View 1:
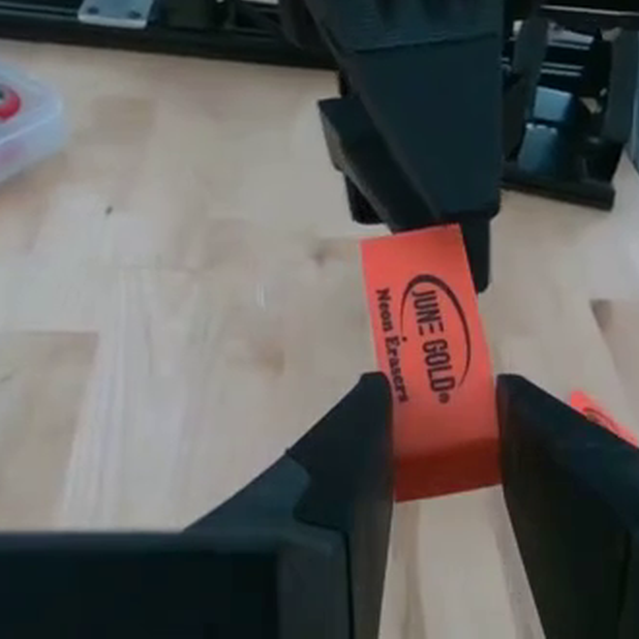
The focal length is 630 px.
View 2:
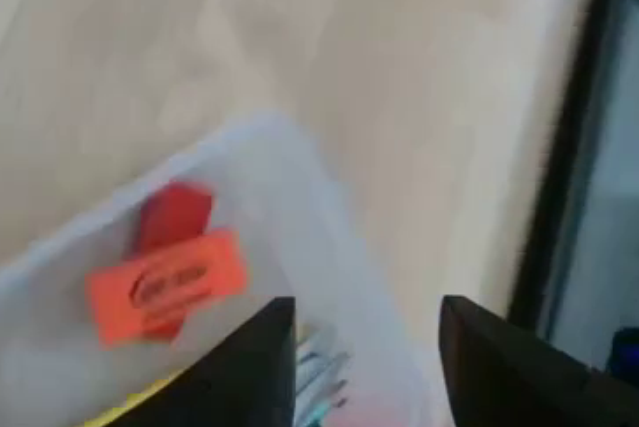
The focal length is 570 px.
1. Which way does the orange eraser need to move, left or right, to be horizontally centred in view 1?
Left.
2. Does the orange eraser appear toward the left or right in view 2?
Left.
